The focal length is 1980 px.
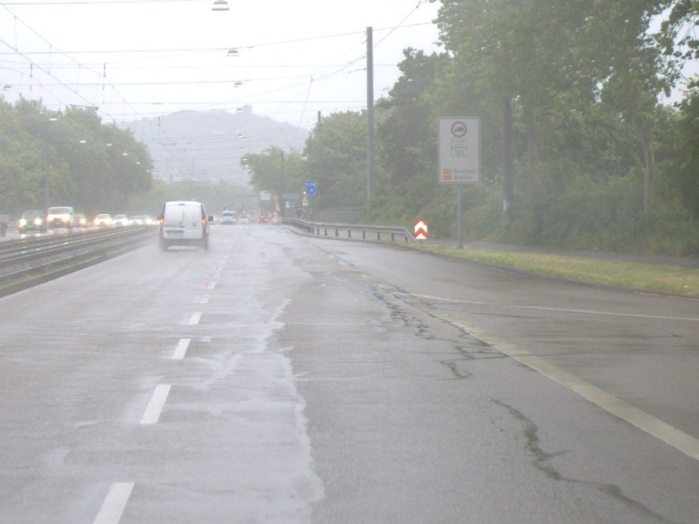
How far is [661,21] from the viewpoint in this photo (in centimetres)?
5250

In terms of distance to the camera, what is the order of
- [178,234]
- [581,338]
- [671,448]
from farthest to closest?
[178,234]
[581,338]
[671,448]

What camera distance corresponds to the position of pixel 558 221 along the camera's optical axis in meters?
77.4

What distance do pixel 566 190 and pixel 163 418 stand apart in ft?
209

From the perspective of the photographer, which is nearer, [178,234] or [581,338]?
[581,338]

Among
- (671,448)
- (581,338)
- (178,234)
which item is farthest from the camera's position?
(178,234)

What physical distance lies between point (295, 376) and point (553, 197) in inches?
2390

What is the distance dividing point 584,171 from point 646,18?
16.0 meters

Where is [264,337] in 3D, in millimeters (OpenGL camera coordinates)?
(-962, -852, -22585)

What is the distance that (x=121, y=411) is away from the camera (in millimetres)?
14499

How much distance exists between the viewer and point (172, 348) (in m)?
20.5

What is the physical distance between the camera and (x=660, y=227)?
217ft

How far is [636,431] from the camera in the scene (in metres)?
13.5

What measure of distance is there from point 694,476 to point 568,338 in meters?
11.6

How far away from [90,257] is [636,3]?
52.9 feet

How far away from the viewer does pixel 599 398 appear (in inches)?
623

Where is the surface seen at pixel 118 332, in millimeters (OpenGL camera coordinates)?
(-2722, -821, -23327)

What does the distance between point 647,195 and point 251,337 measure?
4708 cm

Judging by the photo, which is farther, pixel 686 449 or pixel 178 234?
pixel 178 234

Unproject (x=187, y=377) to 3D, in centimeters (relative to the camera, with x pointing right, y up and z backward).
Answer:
(-142, -100, -1741)

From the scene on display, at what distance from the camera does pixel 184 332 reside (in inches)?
928

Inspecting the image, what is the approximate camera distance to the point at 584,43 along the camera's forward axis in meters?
54.6
